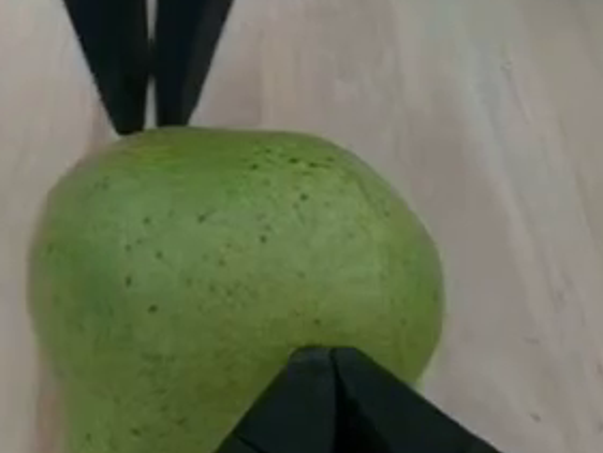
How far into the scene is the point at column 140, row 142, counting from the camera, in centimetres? About 13.1 centimetres.
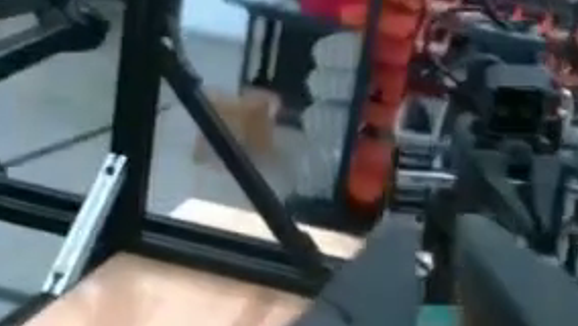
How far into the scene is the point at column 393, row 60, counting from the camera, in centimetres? About 263.1 centimetres.
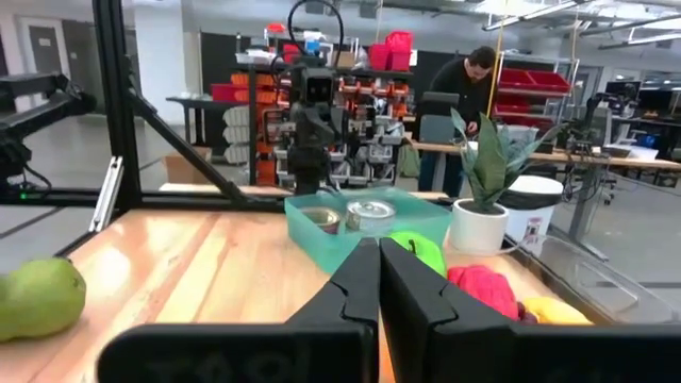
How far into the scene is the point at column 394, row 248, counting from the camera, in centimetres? About 9.5 centimetres.
